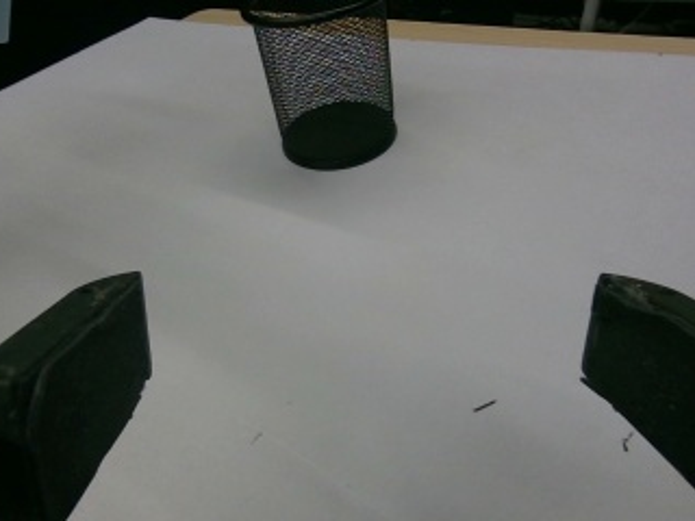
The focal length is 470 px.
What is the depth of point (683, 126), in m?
0.285
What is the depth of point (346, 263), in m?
0.253
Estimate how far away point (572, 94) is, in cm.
33.1
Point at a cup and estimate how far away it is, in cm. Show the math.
Position in the image: (331, 87)
Edge pixels: (269, 87), (388, 77)
Apparent size = √((388 - 269)² + (87 - 77)²) = 119 px
Real size ≈ 7.3 cm
Depth = focal length · real size / apparent size = 470 · 7.3 / 119 = 28.8 cm
